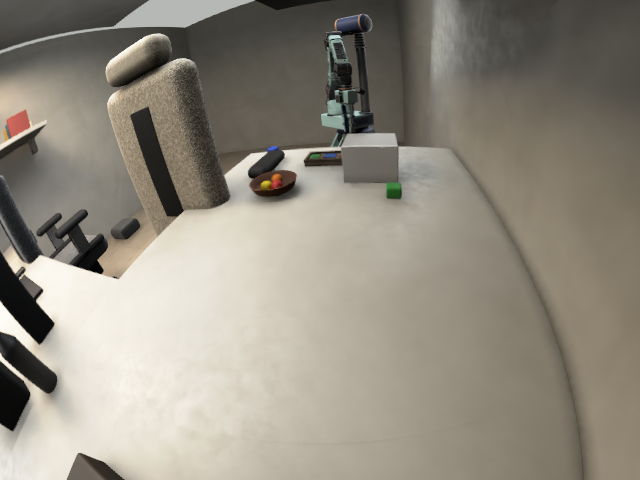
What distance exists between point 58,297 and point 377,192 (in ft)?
4.055

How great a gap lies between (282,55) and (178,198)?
3.731 metres

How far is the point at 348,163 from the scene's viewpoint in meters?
0.885

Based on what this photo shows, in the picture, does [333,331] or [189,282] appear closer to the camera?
[333,331]

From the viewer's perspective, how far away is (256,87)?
3.789m

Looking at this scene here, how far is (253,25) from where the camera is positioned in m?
3.091

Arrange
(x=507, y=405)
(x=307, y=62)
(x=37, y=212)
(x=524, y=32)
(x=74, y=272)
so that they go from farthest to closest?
1. (x=307, y=62)
2. (x=37, y=212)
3. (x=74, y=272)
4. (x=524, y=32)
5. (x=507, y=405)

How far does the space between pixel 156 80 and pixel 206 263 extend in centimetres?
64.2

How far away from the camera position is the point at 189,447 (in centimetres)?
27.5

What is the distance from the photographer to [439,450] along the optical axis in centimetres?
24.6

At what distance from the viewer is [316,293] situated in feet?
1.721

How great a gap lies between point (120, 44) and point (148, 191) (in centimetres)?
342.6

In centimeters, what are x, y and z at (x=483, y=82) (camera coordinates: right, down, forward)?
(56.5, -54.4, 65.0)

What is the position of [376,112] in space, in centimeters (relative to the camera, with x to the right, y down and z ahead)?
(90.0, -203.1, 370.7)

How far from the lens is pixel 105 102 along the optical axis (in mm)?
2180

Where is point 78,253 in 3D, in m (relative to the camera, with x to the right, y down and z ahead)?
(-1.591, 0.089, 1.173)

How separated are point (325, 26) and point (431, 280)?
13.599ft

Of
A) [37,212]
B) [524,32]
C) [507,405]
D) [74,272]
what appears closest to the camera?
[507,405]

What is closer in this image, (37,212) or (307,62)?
(37,212)

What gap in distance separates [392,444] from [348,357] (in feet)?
0.540

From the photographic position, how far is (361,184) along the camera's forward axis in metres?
0.913

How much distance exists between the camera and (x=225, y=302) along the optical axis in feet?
1.733

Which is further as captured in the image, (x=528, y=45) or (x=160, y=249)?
(x=160, y=249)
